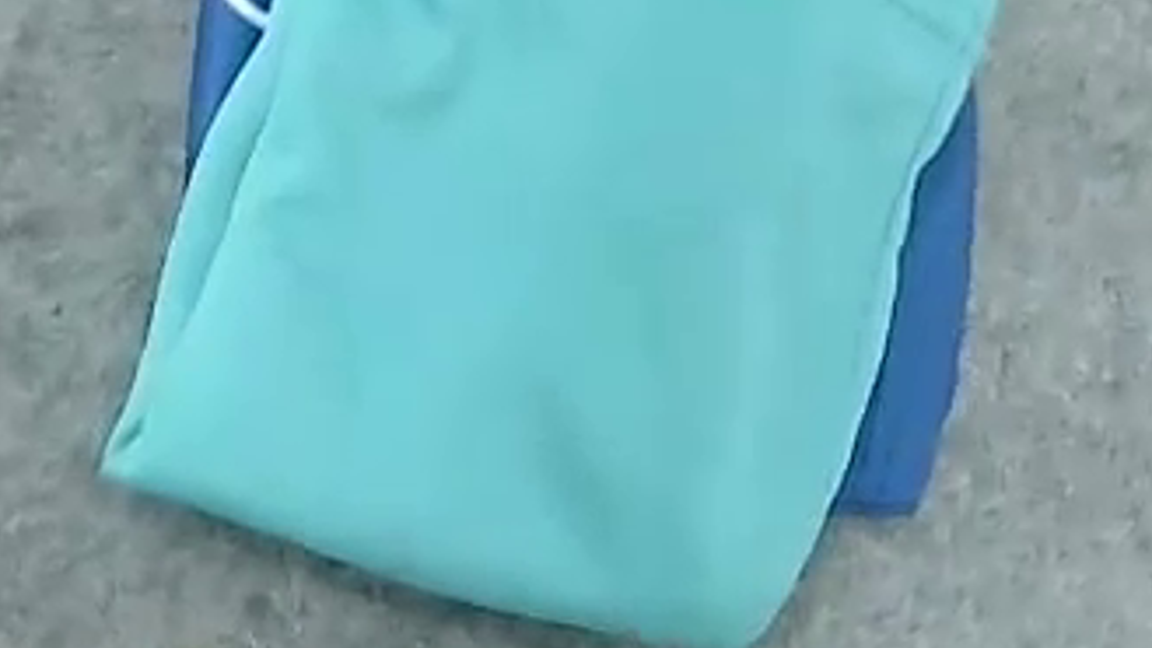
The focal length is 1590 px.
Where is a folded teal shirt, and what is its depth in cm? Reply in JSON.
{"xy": [590, 197], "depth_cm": 31.0}
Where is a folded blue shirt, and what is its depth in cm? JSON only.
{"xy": [922, 338], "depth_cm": 36.1}
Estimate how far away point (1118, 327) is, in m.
0.412
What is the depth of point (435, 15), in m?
0.302
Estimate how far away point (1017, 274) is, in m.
0.401
